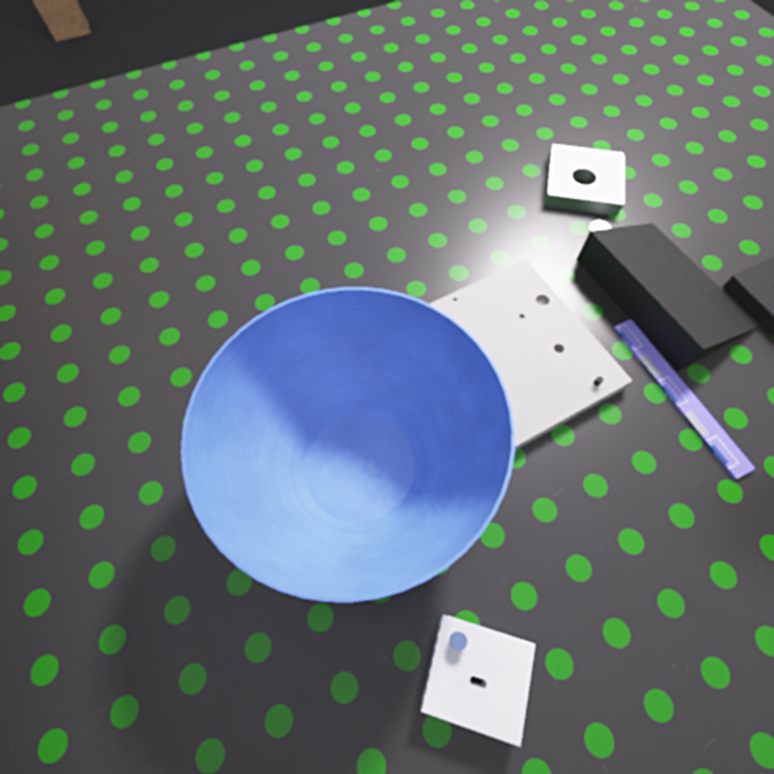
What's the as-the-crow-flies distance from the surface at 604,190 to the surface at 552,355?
223 mm
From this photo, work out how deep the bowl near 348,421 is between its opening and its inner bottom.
101 mm
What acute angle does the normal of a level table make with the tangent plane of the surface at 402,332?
22 degrees
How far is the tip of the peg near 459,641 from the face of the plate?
9 mm
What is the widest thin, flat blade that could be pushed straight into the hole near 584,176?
28 mm
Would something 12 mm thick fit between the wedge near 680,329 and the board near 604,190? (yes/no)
yes
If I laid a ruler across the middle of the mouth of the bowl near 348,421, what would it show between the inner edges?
209 mm
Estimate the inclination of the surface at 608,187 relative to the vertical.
90 degrees
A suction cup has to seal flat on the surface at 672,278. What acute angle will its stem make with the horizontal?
68 degrees
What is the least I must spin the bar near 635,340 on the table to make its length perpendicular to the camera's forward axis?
65 degrees
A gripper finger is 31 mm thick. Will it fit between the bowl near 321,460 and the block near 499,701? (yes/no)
yes
